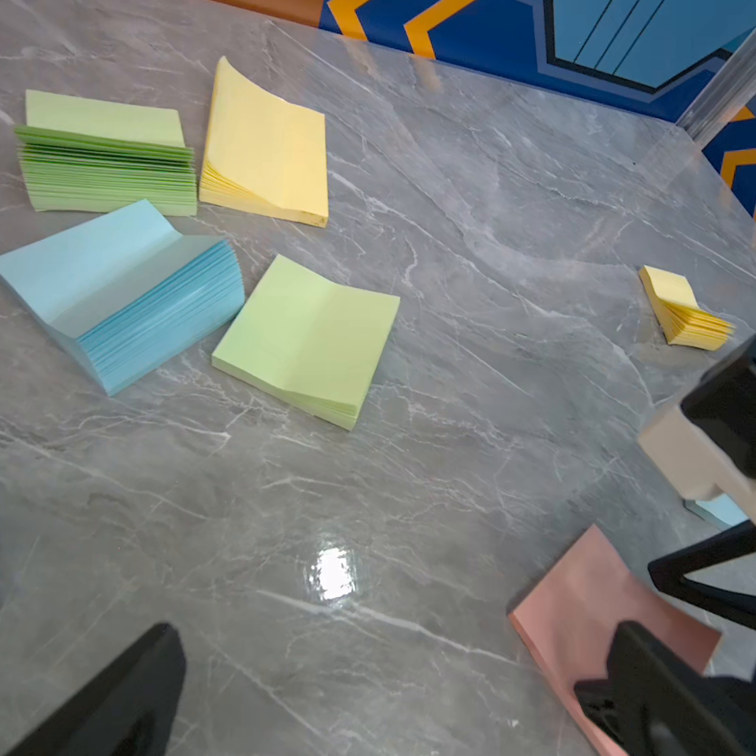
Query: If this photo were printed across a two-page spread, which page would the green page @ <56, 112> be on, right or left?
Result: left
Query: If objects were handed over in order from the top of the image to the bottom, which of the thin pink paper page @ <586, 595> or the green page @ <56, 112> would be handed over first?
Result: the green page
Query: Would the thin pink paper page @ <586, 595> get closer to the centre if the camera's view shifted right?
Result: yes
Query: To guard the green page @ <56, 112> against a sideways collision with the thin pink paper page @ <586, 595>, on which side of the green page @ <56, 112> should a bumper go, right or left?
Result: right
